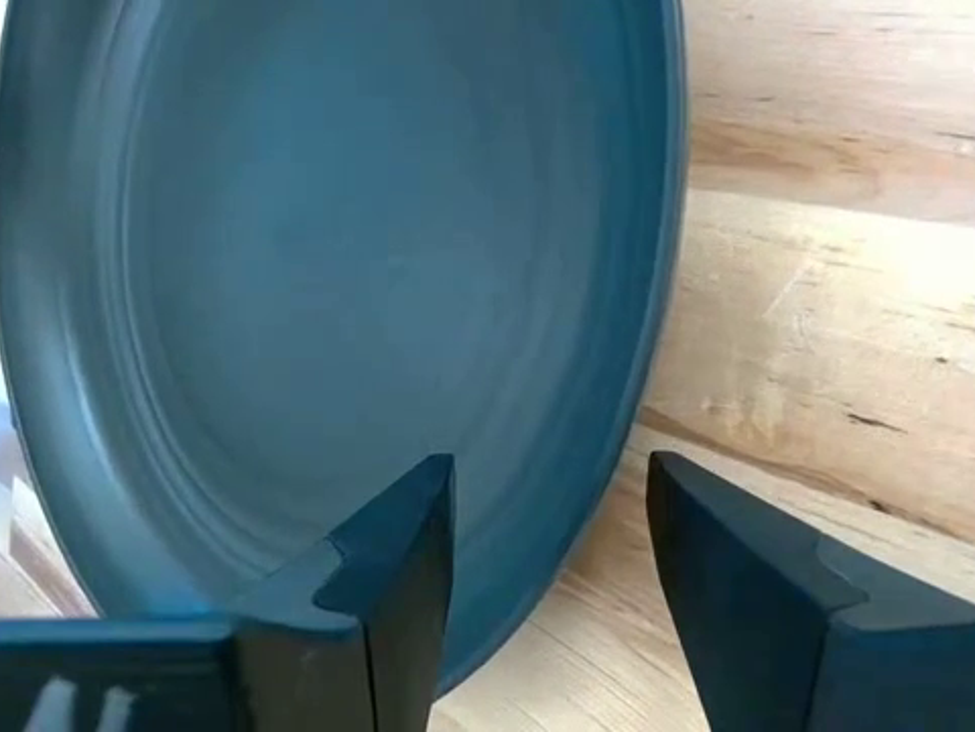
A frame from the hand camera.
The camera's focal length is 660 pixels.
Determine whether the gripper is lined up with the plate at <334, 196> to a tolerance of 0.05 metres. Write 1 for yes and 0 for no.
0
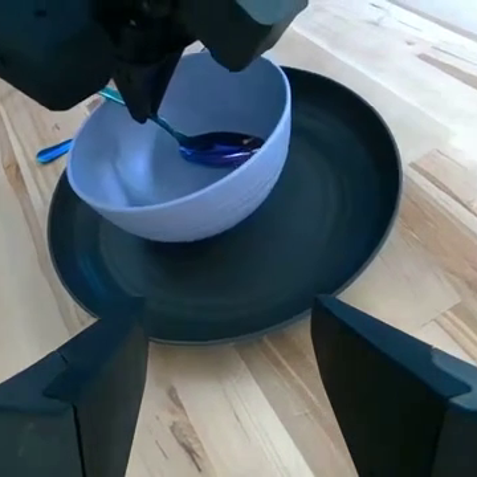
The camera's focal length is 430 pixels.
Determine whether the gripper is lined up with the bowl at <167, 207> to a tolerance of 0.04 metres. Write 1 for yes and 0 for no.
1
